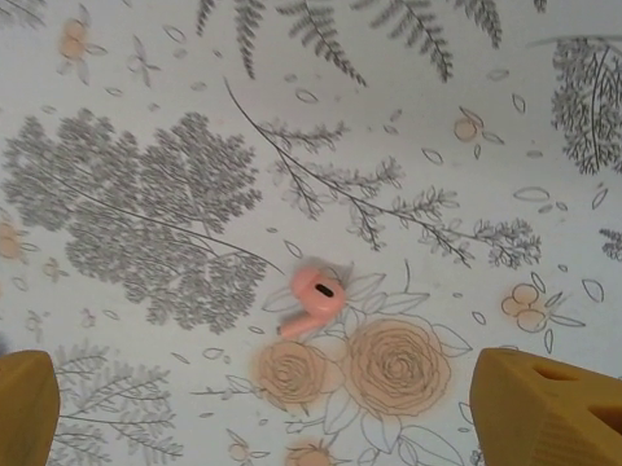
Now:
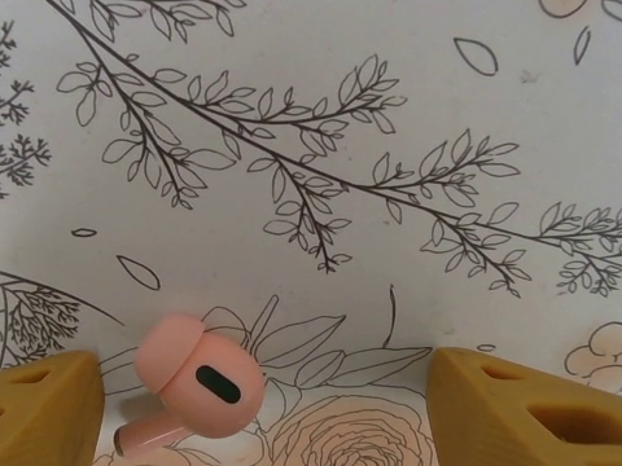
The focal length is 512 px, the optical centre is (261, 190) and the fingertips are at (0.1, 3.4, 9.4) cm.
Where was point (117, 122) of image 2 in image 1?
[289, 184]
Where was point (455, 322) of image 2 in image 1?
[440, 280]
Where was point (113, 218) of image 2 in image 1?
[284, 224]
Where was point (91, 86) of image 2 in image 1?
[280, 170]
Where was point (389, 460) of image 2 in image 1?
[414, 362]
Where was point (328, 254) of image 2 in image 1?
[375, 242]
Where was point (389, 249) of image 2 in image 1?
[403, 240]
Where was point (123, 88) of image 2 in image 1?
[292, 171]
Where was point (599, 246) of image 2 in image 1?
[506, 242]
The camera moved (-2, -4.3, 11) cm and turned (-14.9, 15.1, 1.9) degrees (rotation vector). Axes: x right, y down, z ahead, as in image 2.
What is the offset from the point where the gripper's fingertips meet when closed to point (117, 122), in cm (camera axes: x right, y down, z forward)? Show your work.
In image 1: (289, 184)
Lens distortion: small
Corrected for the turn = (289, 184) rotated by (14.9, -15.1, -1.9) degrees = (148, 46)
Shift in y = 46 - 122 = -76 px
Pixels from centre = 46 - 190 = -144 px
Depth = (focal length * move down - pixels from centre * move ahead) / shift = (512 * (-4.3) - (-144) * 11) / (-76) = (-2201.6 - (-1584)) / (-76) = -617.6 / (-76) = 8.1 cm
Right of the camera = (x - centre x) * depth / focal length = (117 - 261) * 8.1 / 512 = -2.3 cm
Down from the camera = (y - centre y) * depth / focal length = (122 - 190) * 8.1 / 512 = -1.1 cm
From the fingertips = (right, down, depth) - fingertips = (-2.3, -1.1, 8.1) - (0.1, 3.4, 9.4) = (-2.4, -4.5, -1.3) cm
Is that point where the fingertips would close? no
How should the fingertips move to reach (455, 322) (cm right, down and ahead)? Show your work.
In image 1: (440, 280)
Lens distortion: small
Corrected for the turn = (440, 280) rotated by (14.9, -15.1, -1.9) degrees = (297, 140)
Shift in y = 140 - 322 = -182 px
Pixels from centre = 140 - 190 = -50 px
Depth = (focal length * move down - pixels from centre * move ahead) / shift = (512 * (-4.3) - (-50) * 11) / (-182) = (-2201.6 - (-550)) / (-182) = -1651.6 / (-182) = 9.1 cm
Right of the camera = (x - centre x) * depth / focal length = (455 - 261) * 9.1 / 512 = 3.4 cm
Down from the camera = (y - centre y) * depth / focal length = (322 - 190) * 9.1 / 512 = 2.3 cm
From the fingertips = (right, down, depth) - fingertips = (3.4, 2.3, 9.1) - (0.1, 3.4, 9.4) = (3.3, -1.1, -0.3) cm
Is that point where the fingertips would close? maybe
